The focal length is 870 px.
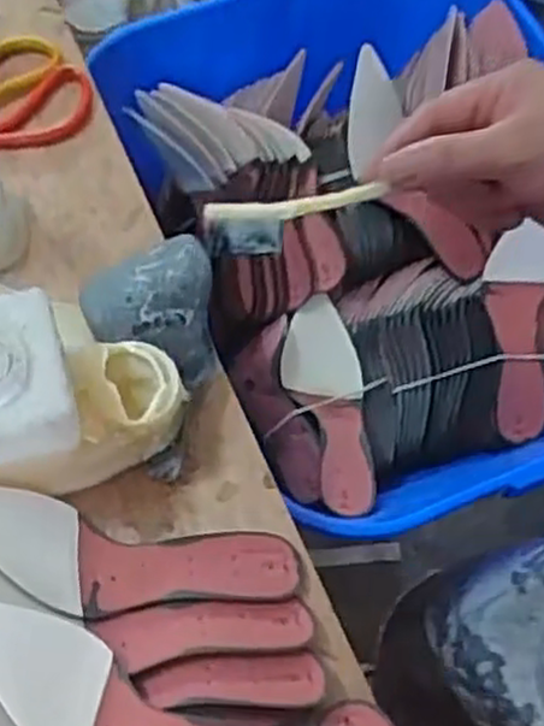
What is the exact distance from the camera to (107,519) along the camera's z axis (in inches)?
25.05

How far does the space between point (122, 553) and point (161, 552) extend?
0.098 ft

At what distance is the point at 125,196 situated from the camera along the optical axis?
0.79 m

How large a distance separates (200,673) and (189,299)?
28.4 centimetres

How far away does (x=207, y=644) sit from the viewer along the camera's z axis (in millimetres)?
572

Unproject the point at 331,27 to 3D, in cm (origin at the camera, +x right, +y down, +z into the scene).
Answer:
(5.5, -36.9, 112.7)

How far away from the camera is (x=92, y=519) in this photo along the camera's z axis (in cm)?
63.4

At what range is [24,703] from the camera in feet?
1.60

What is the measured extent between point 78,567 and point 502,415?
49.3cm

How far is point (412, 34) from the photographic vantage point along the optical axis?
1.18 metres

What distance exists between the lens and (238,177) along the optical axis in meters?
0.94

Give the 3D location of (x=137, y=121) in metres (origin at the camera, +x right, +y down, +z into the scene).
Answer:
(-0.137, -0.228, 0.904)

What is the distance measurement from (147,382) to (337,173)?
0.47 metres

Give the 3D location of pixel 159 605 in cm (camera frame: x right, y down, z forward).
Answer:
(-7.9, 17.1, 59.2)

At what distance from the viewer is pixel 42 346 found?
0.56 meters

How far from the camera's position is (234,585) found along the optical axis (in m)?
0.61
